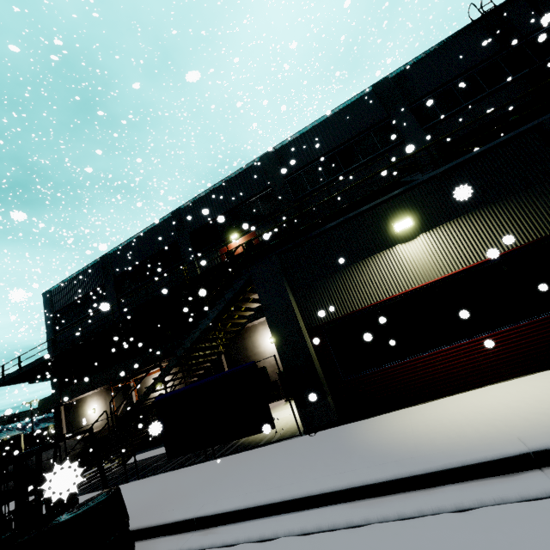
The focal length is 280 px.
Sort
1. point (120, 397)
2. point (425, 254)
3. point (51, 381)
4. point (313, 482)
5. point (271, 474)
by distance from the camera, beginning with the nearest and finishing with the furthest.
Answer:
point (313, 482), point (271, 474), point (425, 254), point (120, 397), point (51, 381)

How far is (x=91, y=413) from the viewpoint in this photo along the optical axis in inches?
843

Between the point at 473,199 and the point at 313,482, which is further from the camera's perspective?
the point at 473,199

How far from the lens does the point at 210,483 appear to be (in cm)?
596

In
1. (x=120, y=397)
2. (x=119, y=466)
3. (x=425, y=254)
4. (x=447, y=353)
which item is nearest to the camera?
(x=447, y=353)

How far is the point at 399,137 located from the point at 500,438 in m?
16.3

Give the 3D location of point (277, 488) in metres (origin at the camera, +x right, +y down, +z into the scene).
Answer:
(0.03, 3.46, 4.46)

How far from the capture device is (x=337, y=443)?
5.56m

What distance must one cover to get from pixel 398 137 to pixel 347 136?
2.90 m

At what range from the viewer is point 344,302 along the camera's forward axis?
7594mm

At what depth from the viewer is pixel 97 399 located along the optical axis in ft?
70.2

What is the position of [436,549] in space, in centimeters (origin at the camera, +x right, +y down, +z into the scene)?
(157, 266, 266)

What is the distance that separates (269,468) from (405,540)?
3208 mm

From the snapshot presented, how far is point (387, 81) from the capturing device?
16.2 metres

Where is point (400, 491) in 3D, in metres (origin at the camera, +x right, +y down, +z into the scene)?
(1.65, 2.82, 3.59)

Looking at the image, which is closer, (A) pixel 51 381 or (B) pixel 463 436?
(B) pixel 463 436

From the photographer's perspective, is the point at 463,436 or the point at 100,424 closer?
the point at 463,436

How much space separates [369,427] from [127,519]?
4.66 m

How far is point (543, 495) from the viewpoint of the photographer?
9.20 ft

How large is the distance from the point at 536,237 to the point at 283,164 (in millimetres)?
14681

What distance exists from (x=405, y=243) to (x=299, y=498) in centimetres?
603

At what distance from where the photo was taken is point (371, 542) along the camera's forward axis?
10.0 feet

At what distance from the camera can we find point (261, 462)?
6074 millimetres
